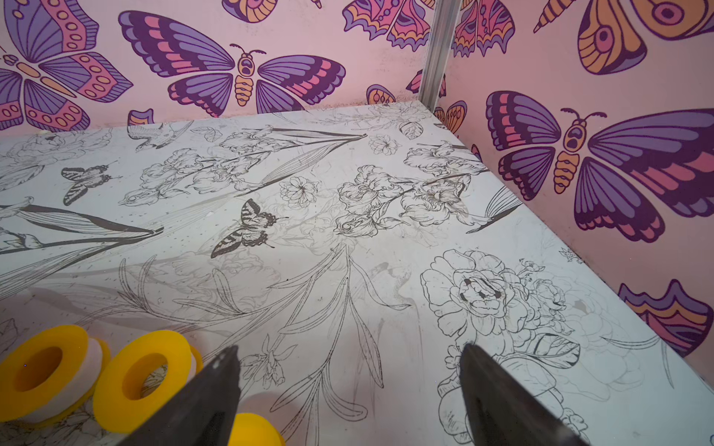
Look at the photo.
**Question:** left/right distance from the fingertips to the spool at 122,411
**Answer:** Just about 14.7 cm to the left.

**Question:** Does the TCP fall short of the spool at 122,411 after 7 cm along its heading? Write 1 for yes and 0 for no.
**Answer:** 0

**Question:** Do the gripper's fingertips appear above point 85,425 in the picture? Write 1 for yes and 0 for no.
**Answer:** 1.

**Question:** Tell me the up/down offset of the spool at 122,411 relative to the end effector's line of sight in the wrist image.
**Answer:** Just 8.7 cm down.

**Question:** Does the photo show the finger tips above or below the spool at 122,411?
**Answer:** The finger tips appear above the spool at 122,411 in the photo.

